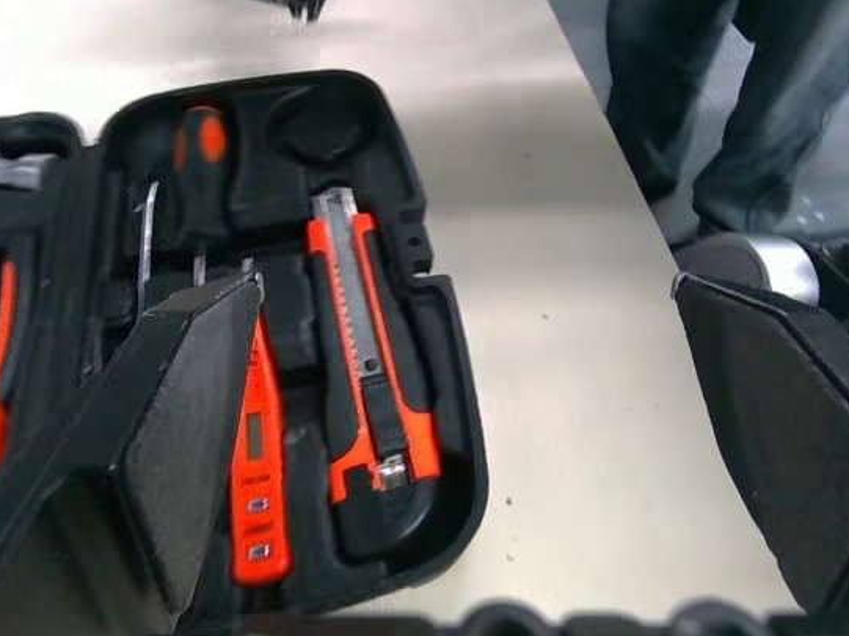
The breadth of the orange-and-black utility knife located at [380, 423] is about 3 cm.
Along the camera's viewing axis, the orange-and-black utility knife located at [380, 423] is 21 cm out.
